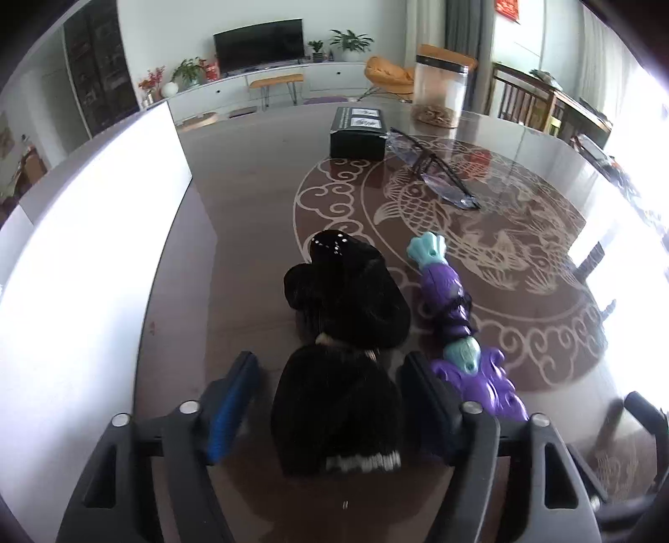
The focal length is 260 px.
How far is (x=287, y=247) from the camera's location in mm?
178

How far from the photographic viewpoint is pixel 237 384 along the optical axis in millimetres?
89

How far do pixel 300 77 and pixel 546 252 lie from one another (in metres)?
2.529

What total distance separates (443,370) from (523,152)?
44.9 cm

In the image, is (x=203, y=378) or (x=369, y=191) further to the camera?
(x=369, y=191)

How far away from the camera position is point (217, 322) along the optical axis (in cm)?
14.6

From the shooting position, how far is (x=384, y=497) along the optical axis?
9.0cm

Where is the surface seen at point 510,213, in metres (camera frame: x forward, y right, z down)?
(0.201, 0.182, -0.076)

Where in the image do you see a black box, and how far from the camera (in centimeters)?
(358, 133), 22.3 centimeters

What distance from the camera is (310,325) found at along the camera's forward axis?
12.8 cm

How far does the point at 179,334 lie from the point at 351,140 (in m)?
0.232

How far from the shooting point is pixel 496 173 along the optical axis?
24.6 centimetres

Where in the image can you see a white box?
[87,259]

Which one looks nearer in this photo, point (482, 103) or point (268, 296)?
point (268, 296)

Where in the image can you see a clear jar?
(439, 96)

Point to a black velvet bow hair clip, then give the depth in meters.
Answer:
(343, 334), 0.108 meters

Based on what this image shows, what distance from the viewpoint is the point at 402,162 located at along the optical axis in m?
0.248

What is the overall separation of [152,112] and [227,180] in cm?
11.4

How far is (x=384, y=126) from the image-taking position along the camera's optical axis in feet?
0.763

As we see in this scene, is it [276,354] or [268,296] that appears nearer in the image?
[276,354]

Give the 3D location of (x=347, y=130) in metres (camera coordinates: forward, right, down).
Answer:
(0.224, 0.020, -0.161)
